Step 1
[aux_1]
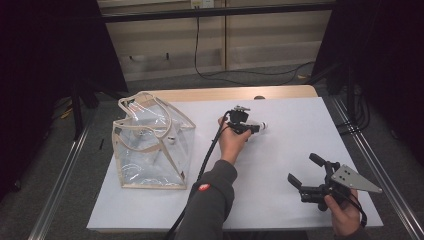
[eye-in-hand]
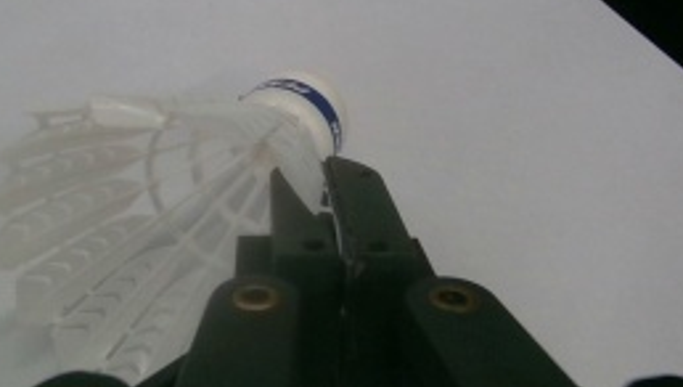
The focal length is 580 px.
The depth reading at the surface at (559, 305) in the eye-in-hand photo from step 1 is 18.9 centimetres.
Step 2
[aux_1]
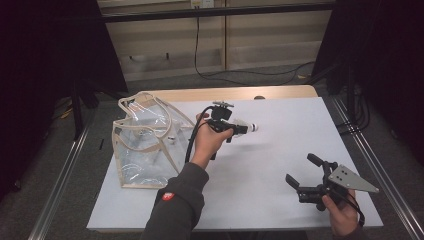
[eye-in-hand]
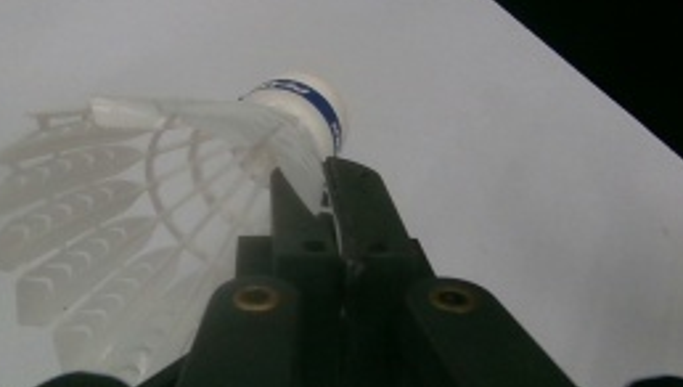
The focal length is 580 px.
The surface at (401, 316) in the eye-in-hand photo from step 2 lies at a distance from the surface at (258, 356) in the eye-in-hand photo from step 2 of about 2.1 centimetres.
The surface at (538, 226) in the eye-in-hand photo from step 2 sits 31.0 centimetres from the camera.
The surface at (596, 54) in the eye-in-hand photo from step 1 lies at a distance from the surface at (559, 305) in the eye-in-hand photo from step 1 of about 15.8 centimetres.
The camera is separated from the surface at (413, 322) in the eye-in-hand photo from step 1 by 7.0 centimetres.
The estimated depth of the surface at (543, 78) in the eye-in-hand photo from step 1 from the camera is 26.1 centimetres.
